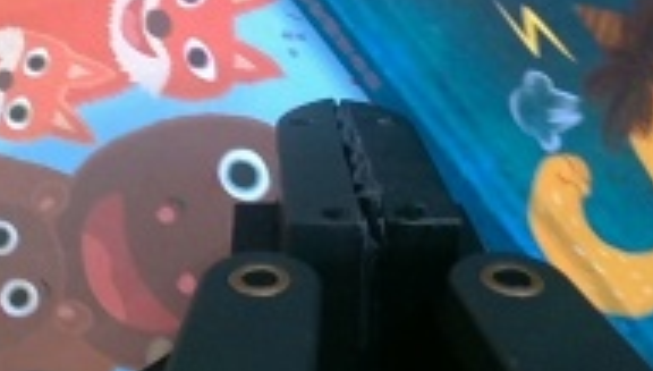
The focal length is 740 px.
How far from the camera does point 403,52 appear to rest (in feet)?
0.460

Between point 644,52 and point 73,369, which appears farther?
point 644,52

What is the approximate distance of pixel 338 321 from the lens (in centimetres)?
8.1

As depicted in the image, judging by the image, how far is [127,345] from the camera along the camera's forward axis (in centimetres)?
11.3

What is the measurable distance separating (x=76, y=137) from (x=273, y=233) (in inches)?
1.78

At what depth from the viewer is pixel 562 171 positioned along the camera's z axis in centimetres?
14.8

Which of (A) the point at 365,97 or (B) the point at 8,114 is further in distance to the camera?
(A) the point at 365,97

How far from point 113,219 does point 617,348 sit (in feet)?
0.258

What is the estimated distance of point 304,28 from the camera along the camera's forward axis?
142 mm

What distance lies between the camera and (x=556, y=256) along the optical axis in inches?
5.57

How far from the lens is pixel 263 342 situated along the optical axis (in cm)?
6.5

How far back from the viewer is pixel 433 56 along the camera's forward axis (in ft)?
0.469

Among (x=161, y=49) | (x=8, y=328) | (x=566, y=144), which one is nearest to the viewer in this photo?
(x=8, y=328)

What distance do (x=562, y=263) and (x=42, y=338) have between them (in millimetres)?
93

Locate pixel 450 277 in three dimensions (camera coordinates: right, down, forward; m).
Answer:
(0.012, 0.009, 0.076)

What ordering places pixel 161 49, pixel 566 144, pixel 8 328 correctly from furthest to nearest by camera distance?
pixel 566 144 → pixel 161 49 → pixel 8 328

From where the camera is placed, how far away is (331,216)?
0.083 meters

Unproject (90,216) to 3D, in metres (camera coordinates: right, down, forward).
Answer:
(-0.038, 0.005, 0.116)

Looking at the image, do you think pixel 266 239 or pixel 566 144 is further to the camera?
pixel 566 144

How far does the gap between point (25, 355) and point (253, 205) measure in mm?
43

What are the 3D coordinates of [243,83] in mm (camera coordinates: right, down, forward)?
(-15, -19, 133)

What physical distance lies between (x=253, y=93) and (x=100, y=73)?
0.028 metres
